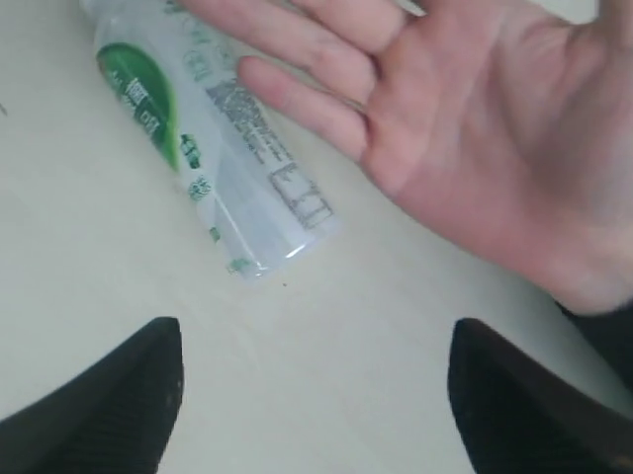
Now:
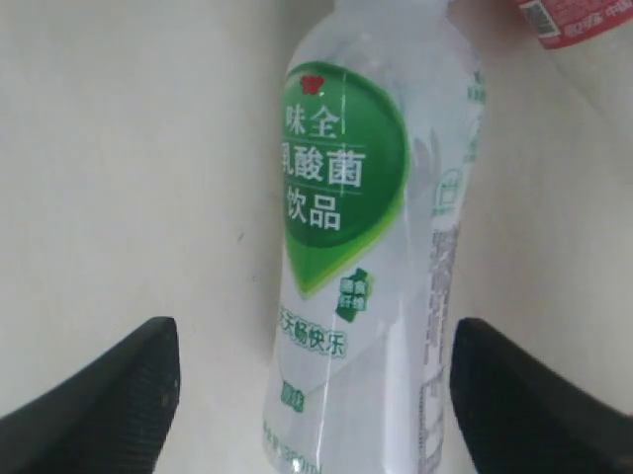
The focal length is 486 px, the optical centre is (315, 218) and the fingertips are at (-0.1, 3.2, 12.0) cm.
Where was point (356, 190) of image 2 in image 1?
[148, 97]
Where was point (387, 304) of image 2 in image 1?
[209, 143]
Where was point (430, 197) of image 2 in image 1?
[186, 72]
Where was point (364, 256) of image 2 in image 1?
[178, 127]
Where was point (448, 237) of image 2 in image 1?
[222, 88]
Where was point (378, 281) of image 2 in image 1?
[195, 134]
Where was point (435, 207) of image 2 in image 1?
[195, 76]
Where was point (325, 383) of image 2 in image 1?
[217, 210]
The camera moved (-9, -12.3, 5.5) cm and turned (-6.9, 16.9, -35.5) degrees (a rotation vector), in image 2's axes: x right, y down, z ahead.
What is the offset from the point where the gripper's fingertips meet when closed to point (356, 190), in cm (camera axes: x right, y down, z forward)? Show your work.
In image 1: (148, 97)
Lens distortion: small
Without the rotation = (148, 97) rotated by (6.9, -16.9, 35.5) degrees = (109, -124)
Parallax in y = -124 - 190 = -314 px
Pixels from centre = -124 - 218 = -342 px
Depth = (focal length × move down - pixels from centre × move ahead) / parallax = (486 × (-12.3) - (-342) × 5.5) / (-314) = (-5977.8 - (-1881)) / (-314) = -4096.8 / (-314) = 13.0 cm
Right of the camera = (x - centre x) × depth / focal length = (356 - 315) × 13.0 / 486 = 1.1 cm
Down from the camera = (y - centre y) × depth / focal length = (190 - 218) × 13.0 / 486 = -0.7 cm
From the fingertips = (right, down, depth) - fingertips = (1.1, -0.7, 13.0) - (-0.1, 3.2, 12.0) = (1.2, -3.9, 1.0) cm
Between the fingers? no
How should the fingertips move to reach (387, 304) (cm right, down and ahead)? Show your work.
In image 1: (209, 143)
Lens distortion: small
Without the rotation = (209, 143) rotated by (6.9, -16.9, 35.5) degrees = (142, -27)
Parallax in y = -27 - 304 = -331 px
Pixels from centre = -27 - 218 = -245 px
Depth = (focal length × move down - pixels from centre × move ahead) / parallax = (486 × (-12.3) - (-245) × 5.5) / (-331) = (-5977.8 - (-1347.5)) / (-331) = -4630.3 / (-331) = 14.0 cm
Right of the camera = (x - centre x) × depth / focal length = (387 - 315) × 14.0 / 486 = 2.1 cm
Down from the camera = (y - centre y) × depth / focal length = (304 - 218) × 14.0 / 486 = 2.5 cm
From the fingertips = (right, down, depth) - fingertips = (2.1, 2.5, 14.0) - (-0.1, 3.2, 12.0) = (2.2, -0.7, 2.0) cm
Between the fingers? no
